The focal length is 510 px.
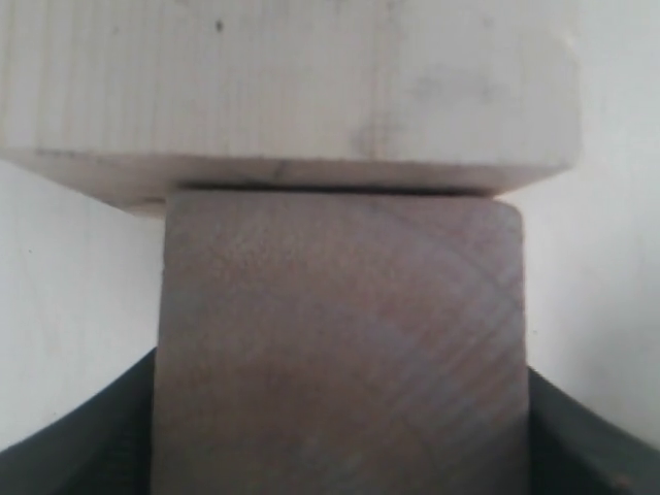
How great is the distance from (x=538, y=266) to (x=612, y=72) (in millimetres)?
63

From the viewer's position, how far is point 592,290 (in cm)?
15.0

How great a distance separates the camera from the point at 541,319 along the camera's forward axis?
148mm

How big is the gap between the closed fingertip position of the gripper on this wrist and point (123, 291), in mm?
62

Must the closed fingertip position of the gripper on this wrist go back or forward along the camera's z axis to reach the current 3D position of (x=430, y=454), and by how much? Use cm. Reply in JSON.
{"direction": "back", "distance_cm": 5.1}

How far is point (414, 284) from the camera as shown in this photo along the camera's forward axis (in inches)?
2.72

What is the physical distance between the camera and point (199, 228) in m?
0.069

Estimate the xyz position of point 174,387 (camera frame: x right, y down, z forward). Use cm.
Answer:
(-2.0, 2.1, 6.7)

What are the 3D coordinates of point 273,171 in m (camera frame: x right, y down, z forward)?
(-0.007, -0.007, 0.067)

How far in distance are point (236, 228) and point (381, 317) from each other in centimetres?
2.3

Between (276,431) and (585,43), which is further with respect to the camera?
(585,43)

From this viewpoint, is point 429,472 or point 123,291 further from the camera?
point 123,291

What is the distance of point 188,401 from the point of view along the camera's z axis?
0.067m

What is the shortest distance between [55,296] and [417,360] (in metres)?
0.113

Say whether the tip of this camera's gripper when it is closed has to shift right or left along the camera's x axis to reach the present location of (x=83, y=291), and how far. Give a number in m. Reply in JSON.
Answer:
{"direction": "left", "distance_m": 0.067}

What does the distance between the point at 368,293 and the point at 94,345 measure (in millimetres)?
103

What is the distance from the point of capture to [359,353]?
0.222ft

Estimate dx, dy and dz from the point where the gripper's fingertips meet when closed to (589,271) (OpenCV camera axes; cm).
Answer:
(7.7, -1.9, 3.0)

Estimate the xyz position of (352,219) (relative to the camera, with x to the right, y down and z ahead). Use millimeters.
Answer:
(3, -1, 69)

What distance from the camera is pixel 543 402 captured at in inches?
2.87

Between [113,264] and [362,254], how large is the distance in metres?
0.098

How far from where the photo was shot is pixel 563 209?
15.1cm

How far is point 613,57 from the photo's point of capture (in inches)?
6.13

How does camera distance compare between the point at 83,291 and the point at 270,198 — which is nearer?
the point at 270,198

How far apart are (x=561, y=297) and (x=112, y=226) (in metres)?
0.130
